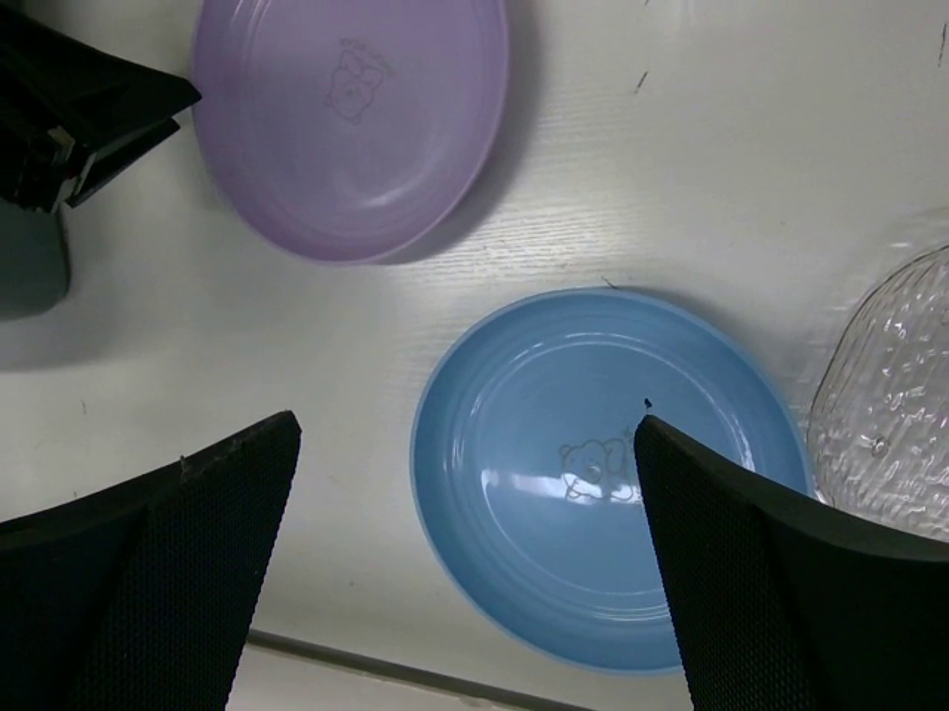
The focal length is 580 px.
In image coordinates, the gripper lies on the following side of the blue plate located at x=528, y=499: left.
The purple plate located at x=347, y=117, when compared with the blue plate located at x=528, y=499 in the photo, sits on the left.
the on-screen vertical direction for getting the purple plate located at x=347, y=117 to the blue plate located at x=528, y=499 is down
